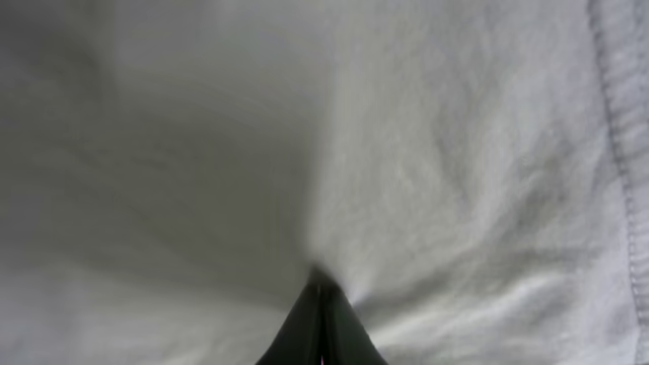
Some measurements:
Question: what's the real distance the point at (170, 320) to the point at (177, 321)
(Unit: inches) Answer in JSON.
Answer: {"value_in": 0.1}

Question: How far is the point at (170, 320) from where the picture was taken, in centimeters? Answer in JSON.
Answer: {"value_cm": 11.0}

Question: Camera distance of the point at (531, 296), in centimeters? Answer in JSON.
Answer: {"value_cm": 9.2}

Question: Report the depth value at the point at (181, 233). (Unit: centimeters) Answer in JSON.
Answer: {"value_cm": 9.2}

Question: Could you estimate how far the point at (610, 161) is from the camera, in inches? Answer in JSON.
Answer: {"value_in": 2.8}

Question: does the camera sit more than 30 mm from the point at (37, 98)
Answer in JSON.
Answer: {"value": true}

